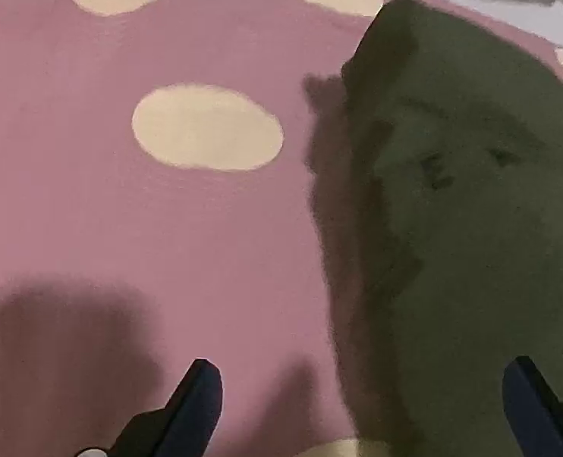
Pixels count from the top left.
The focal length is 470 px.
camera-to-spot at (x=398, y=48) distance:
250 millimeters
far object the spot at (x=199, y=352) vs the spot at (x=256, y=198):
the spot at (x=256, y=198)
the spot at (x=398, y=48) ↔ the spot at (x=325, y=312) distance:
154 millimeters
